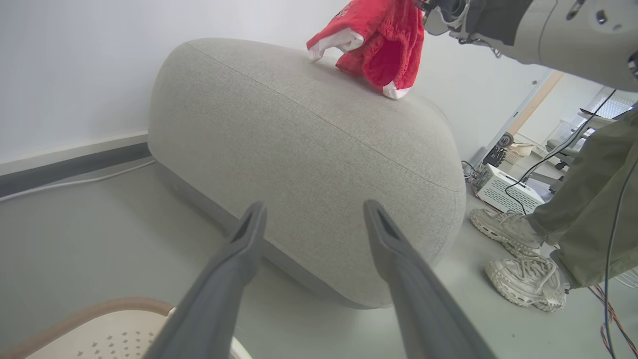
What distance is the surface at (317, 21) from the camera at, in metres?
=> 0.931 m
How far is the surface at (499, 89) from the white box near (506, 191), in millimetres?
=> 539 mm
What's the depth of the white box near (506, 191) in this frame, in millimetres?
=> 1282 mm
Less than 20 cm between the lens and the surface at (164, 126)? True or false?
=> false
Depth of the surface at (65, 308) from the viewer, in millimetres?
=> 338 mm
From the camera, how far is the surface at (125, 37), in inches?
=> 17.5 in
